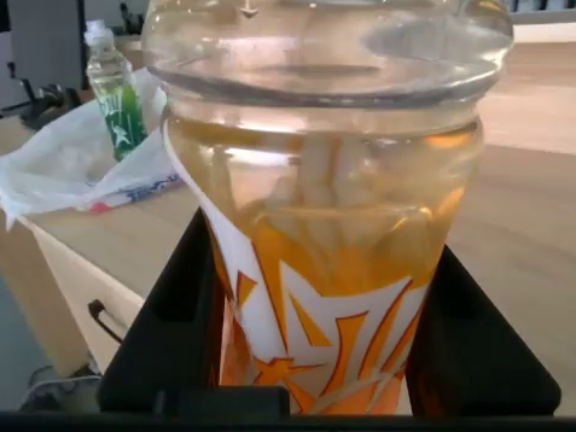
1. Can you tell me which is farther away, the surface at (571, 316) or the surface at (558, 123)?
The surface at (558, 123).
2. Can you tell how far the surface at (106, 56) is from the camera? (in centimetres) Roughly is fine.
54 centimetres.
3. Determine the distance from the surface at (21, 392) to the surface at (569, 135). (in centimetres) Roughly is fine.
182 centimetres.
4. Is the camera closer to the surface at (574, 263) than to the surface at (558, 333)? (Y/N)
N.
5. Is the surface at (21, 392) further away from the camera than the surface at (569, 135)? (Y/N)
Y.
